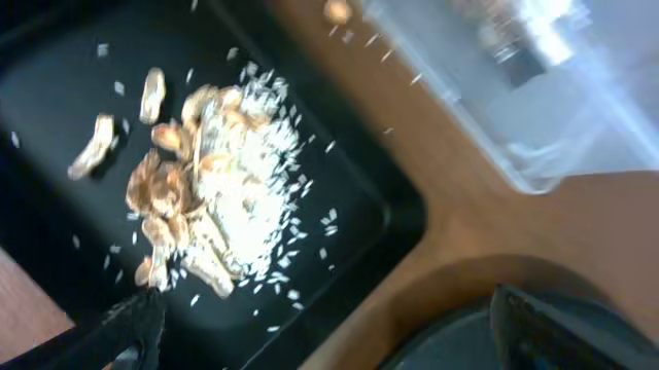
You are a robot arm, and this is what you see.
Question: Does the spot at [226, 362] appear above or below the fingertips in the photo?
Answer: Below.

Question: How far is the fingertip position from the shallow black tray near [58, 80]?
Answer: About 22.1 centimeters.

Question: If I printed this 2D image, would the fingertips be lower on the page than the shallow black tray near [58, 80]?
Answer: Yes.

